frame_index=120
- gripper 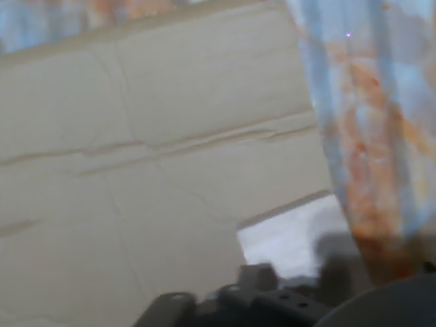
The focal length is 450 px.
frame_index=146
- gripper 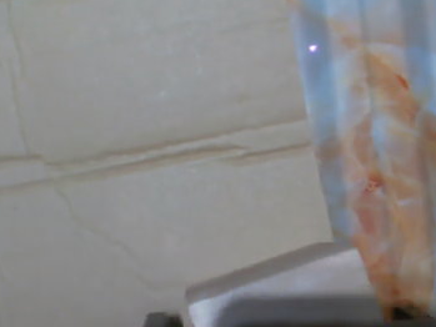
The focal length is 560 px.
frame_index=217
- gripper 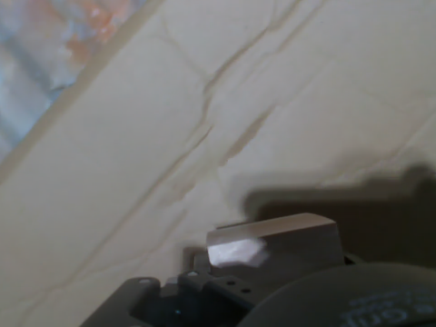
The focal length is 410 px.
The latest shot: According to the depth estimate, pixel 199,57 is 29.6 cm from the camera.
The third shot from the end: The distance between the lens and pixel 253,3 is 31.5 cm.
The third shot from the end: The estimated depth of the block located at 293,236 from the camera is 24.8 cm.
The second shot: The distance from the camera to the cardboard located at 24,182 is 24.4 cm.
